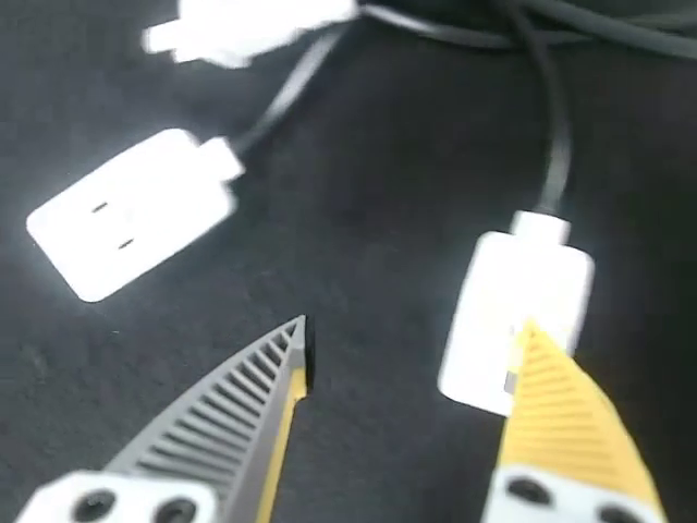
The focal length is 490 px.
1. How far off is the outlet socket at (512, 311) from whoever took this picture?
From the viewpoint of this photo, the outlet socket at (512, 311) is 13.4 cm away.
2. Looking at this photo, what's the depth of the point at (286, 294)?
In camera coordinates, the point at (286, 294) has a depth of 15.9 cm.
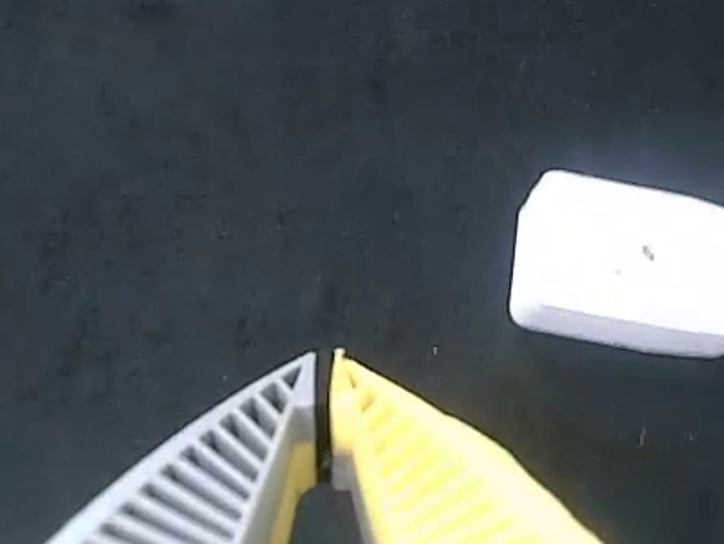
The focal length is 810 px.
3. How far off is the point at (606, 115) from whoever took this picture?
From the viewpoint of this photo, the point at (606, 115) is 19.8 cm away.
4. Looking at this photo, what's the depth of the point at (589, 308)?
In camera coordinates, the point at (589, 308) has a depth of 16.1 cm.
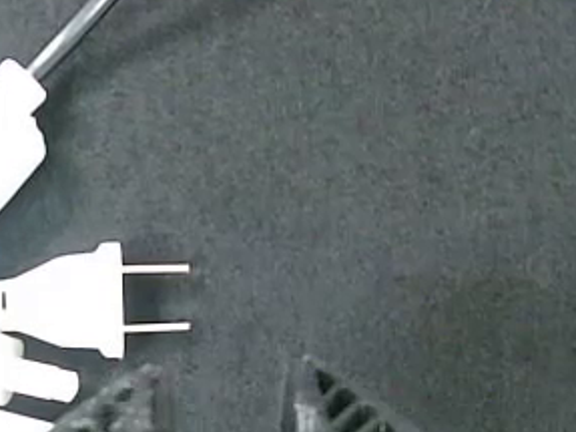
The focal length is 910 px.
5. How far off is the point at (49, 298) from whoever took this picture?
From the viewpoint of this photo, the point at (49, 298) is 18.0 cm away.
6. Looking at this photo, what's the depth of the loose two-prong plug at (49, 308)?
In camera coordinates, the loose two-prong plug at (49, 308) has a depth of 18.0 cm.
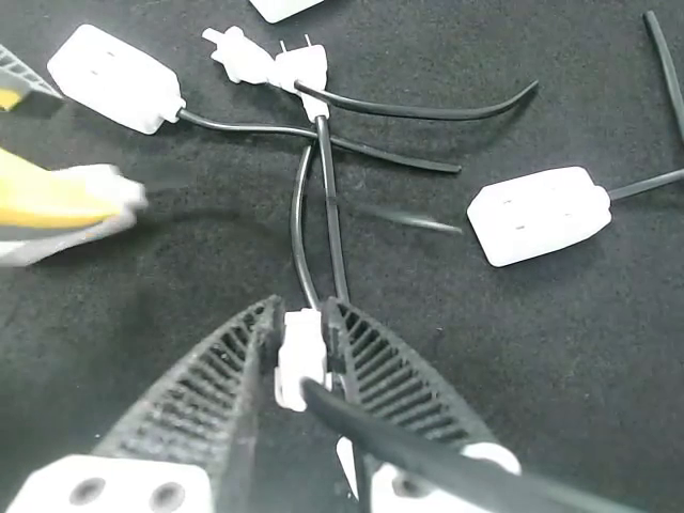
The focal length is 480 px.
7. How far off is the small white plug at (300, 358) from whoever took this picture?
From the viewpoint of this photo, the small white plug at (300, 358) is 11.8 cm away.
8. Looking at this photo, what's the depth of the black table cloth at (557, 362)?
In camera coordinates, the black table cloth at (557, 362) has a depth of 18.7 cm.
